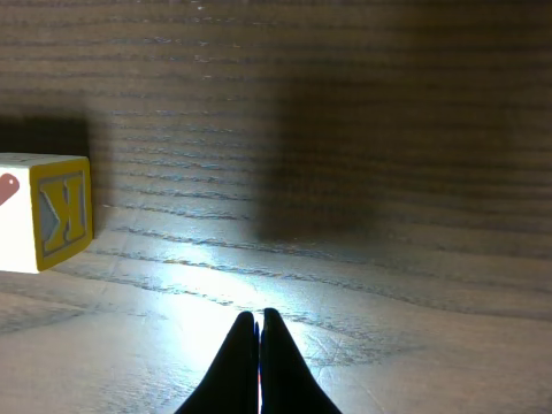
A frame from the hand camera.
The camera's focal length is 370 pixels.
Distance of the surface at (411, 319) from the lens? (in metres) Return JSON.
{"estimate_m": 0.125}
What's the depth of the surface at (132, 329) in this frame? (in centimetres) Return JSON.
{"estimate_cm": 13.1}
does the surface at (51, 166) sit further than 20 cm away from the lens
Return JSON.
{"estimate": false}
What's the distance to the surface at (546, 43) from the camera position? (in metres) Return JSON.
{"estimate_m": 0.106}
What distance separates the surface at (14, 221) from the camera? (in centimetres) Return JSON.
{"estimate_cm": 9.4}
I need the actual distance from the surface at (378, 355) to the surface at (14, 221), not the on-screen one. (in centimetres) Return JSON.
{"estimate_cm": 11.9}
